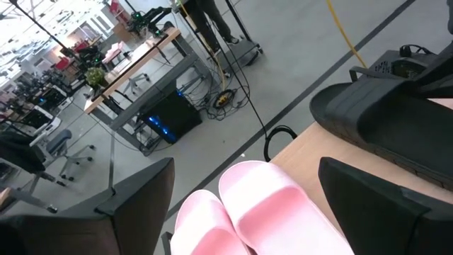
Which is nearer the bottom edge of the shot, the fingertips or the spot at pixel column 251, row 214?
The spot at pixel column 251, row 214 is closer to the bottom edge than the fingertips.
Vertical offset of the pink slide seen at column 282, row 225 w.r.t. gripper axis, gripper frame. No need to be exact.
The pink slide seen at column 282, row 225 is 14 cm down.
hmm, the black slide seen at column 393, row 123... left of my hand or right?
Confirmed: right.
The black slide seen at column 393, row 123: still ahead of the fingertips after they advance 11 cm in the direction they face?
Yep.
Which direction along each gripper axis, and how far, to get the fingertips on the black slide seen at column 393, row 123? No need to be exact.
You'd move 19 cm right, 3 cm down and 17 cm forward.
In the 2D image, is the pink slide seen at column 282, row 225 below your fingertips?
Yep.
